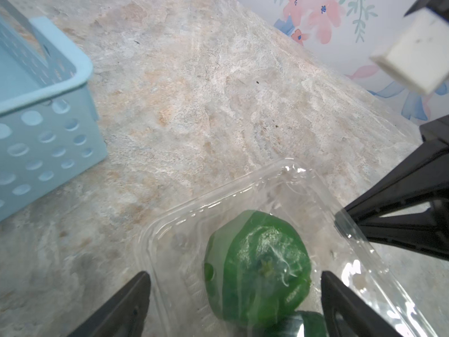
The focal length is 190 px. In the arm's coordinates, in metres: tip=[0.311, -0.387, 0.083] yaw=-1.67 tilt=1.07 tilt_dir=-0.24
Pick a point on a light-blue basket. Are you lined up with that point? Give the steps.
Light-blue basket: pixel (37, 141)
Where the gripper would land if it went straight down: (236, 278)
Offset right in the image ≈ -0.126 m
Offset up in the image ≈ 0.071 m
Image right, in the arm's axes = (cos(yaw), sin(yaw)) = (cos(-1.67), sin(-1.67)) = (-0.099, -0.995)
Image up, in the arm's axes = (-sin(yaw), cos(yaw)) = (0.995, -0.099)
Move = offset right · image right + offset up · image up = -0.126 · (-0.099, -0.995) + 0.071 · (0.995, -0.099) = (0.083, 0.118) m
Goal = tip + move = (0.311, -0.387) + (0.083, 0.118) = (0.394, -0.269) m
Length of the move = √(0.083² + 0.118²) = 0.144 m
Lined up (within 0.02 m)? 0.144 ≥ 0.02, so no
